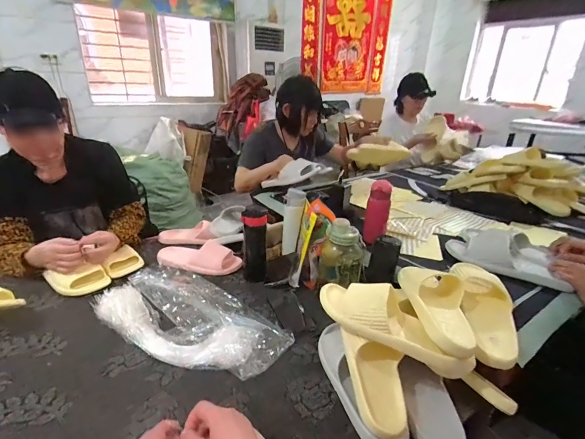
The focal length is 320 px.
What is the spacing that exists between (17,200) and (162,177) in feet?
3.665

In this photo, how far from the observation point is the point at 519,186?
126.1 cm

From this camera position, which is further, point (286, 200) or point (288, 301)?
point (286, 200)

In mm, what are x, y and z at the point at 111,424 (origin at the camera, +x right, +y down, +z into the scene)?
(-297, 337, 529)

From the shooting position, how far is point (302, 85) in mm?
1356

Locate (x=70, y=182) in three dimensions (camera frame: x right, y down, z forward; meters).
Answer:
(-0.736, -0.124, 1.070)

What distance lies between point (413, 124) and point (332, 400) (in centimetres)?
203.5

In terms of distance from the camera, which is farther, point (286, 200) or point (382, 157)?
point (382, 157)

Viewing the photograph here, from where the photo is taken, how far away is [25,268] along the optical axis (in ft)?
2.853

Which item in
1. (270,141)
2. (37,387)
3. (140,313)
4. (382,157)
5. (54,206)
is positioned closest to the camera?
(37,387)

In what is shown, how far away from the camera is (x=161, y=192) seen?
2.127 metres

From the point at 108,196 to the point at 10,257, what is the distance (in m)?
0.331

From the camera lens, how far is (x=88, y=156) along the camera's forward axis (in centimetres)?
107.0

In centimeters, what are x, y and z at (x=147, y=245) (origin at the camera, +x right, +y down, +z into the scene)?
(-47.5, 8.5, 105.9)

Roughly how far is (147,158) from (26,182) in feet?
3.829

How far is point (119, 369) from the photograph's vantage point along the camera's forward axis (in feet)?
2.035

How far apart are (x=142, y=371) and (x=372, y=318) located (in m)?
0.448

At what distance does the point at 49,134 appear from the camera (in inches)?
35.38

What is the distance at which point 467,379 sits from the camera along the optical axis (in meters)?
0.572

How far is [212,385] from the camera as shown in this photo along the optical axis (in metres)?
0.599

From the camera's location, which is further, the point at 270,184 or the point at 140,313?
the point at 270,184

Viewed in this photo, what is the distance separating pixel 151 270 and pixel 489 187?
1.328 m

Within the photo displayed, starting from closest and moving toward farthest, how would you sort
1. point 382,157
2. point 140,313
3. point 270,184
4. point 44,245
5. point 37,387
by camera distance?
point 37,387, point 140,313, point 44,245, point 270,184, point 382,157
